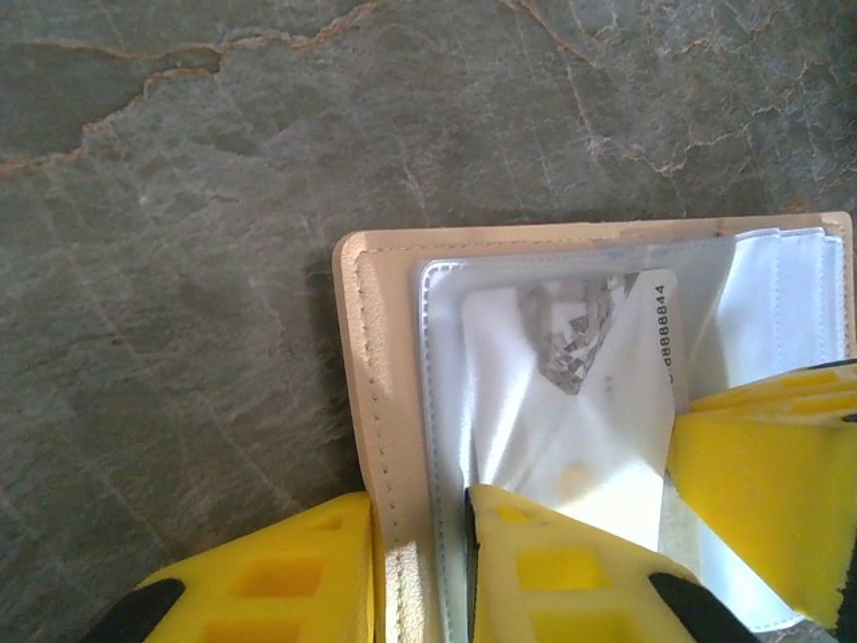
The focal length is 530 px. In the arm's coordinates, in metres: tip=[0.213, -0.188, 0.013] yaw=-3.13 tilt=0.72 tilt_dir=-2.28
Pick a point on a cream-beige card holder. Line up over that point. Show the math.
Cream-beige card holder: pixel (368, 375)
Where the gripper would land: (428, 517)
Error right in the picture ≈ -0.011 m
Error up in the picture ≈ 0.025 m
Picture right, in the arm's axes = (cos(yaw), sin(yaw)) = (cos(-3.13), sin(-3.13)) = (-1.000, -0.012)
Picture up, in the arm's axes = (-sin(yaw), cos(yaw)) = (0.012, -1.000)
Move = error right × picture right + error up × picture up = -0.011 × (-1.000, -0.012) + 0.025 × (0.012, -1.000) = (0.011, -0.025) m
New position = tip + move = (0.213, -0.188) + (0.011, -0.025) = (0.224, -0.213) m
Length of the move = √(0.011² + (-0.025)²) = 0.027 m
Already lined up (within 0.02 m)? 0.027 ≥ 0.02, so no
